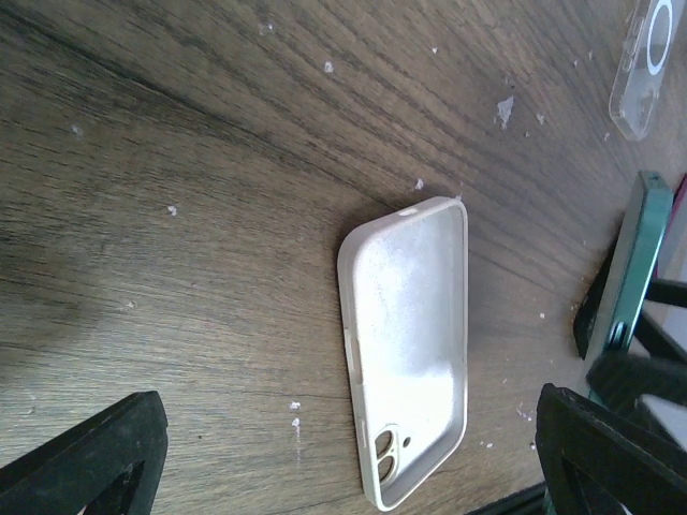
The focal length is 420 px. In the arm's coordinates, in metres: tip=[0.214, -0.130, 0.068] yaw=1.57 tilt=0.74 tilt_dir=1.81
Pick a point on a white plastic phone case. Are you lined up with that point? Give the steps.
White plastic phone case: pixel (404, 260)
Where the gripper would land, going straight down: (224, 327)
Gap right in the picture ≈ 0.084 m
Gap up in the picture ≈ 0.008 m
Picture right, in the arm's axes = (cos(yaw), sin(yaw)) = (cos(1.57), sin(1.57)) = (0.001, 1.000)
Picture up, in the arm's axes = (-sin(yaw), cos(yaw)) = (-1.000, 0.001)
Move = gap right × picture right + gap up × picture up = 0.084 × (0.001, 1.000) + 0.008 × (-1.000, 0.001) = (-0.008, 0.084) m
Target = tip + move = (0.214, -0.130) + (-0.008, 0.084) = (0.206, -0.046) m
Length of the move = √((-0.008)² + 0.084²) = 0.084 m
Lined up (within 0.02 m)? 0.084 ≥ 0.02, so no
